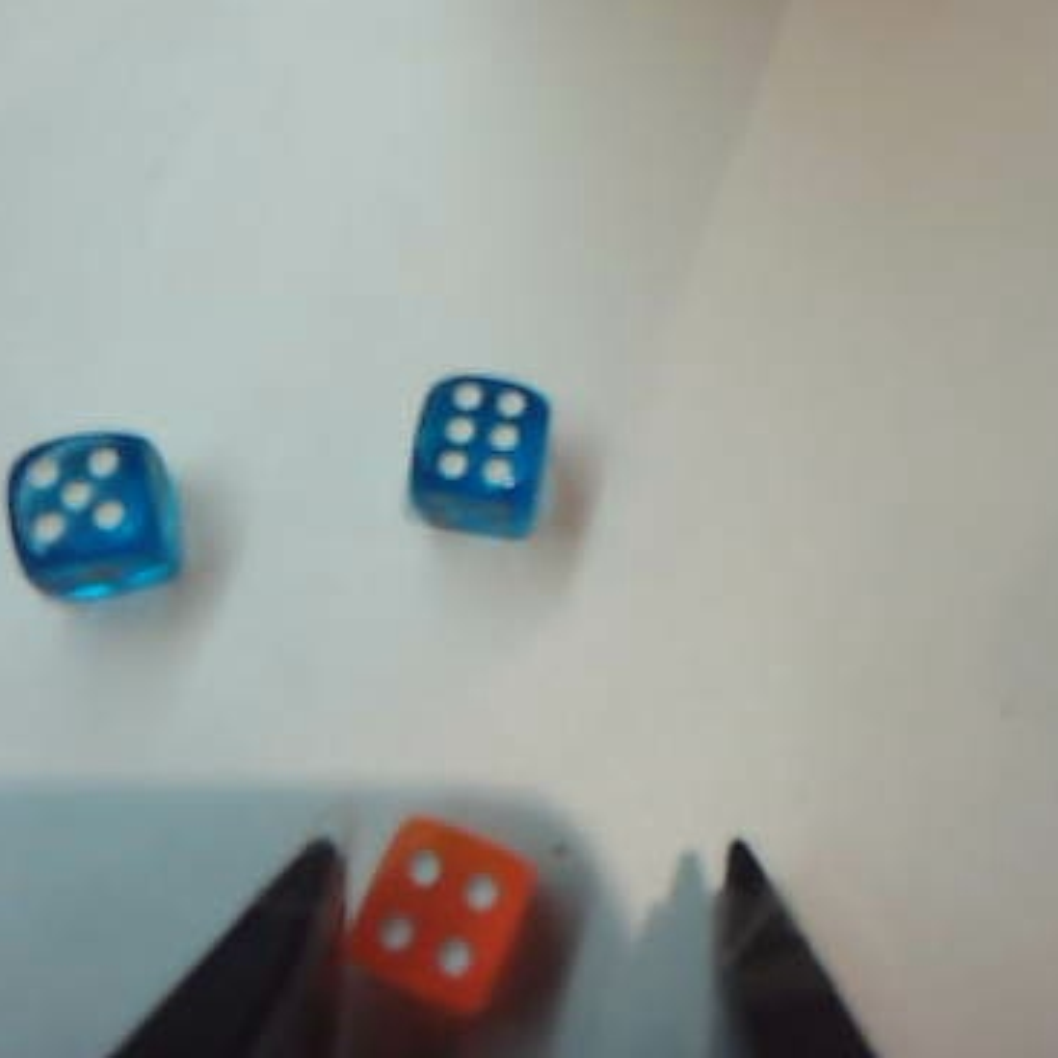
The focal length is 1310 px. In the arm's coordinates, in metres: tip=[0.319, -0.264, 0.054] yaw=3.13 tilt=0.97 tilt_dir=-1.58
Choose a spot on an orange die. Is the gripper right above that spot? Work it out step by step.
Orange die: pixel (446, 917)
Going straight down, the gripper lands at: (536, 904)
Gap right in the image ≈ -0.007 m
Gap up in the image ≈ -0.001 m
Image right, in the arm's axes = (cos(yaw), sin(yaw)) = (cos(3.13), sin(3.13)) = (-1.000, 0.012)
Image up, in the arm's axes = (-sin(yaw), cos(yaw)) = (-0.012, -1.000)
Move = gap right × image right + gap up × image up = -0.007 × (-1.000, 0.012) + (-0.001) × (-0.012, -1.000) = (0.007, 0.001) m
Goal = tip + move = (0.319, -0.264) + (0.007, 0.001) = (0.326, -0.263) m
Length of the move = √(0.007² + 0.001²) = 0.007 m
Lined up (within 0.02 m)? 0.007 < 0.02, so yes
